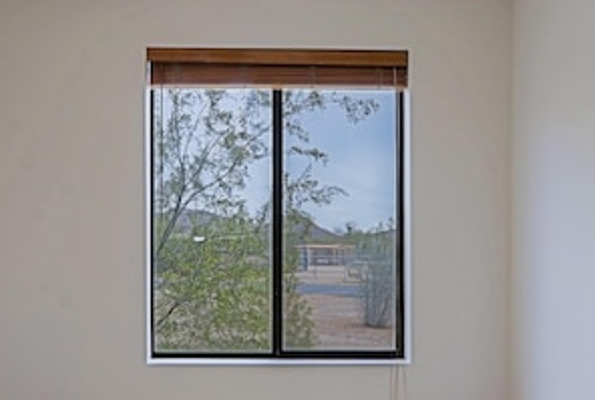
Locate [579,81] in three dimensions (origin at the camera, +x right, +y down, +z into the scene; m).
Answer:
(1.28, -0.53, 3.68)

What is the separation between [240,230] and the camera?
451 centimetres

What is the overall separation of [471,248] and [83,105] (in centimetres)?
232

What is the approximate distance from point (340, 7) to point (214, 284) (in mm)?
1717

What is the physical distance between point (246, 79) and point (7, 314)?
1869mm

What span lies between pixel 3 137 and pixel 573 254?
3.04 meters

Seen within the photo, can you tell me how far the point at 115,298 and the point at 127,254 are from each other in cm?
25

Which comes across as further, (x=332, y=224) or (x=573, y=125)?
(x=332, y=224)

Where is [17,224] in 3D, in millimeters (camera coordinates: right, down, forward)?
(-1558, 134, 4291)

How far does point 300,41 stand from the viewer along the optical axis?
14.7 feet

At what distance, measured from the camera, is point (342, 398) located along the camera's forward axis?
172 inches

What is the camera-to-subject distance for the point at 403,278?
452cm

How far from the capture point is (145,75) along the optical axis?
14.4ft

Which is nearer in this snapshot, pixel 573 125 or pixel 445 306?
pixel 573 125

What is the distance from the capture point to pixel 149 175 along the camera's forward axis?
4.41 metres

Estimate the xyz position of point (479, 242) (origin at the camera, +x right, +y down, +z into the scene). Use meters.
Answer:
(1.02, 0.24, 4.49)

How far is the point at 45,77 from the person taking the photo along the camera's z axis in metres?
4.36

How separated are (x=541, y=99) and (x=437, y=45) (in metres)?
0.72

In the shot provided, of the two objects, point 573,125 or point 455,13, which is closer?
point 573,125

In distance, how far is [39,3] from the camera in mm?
4381

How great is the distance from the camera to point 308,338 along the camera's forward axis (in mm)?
4489
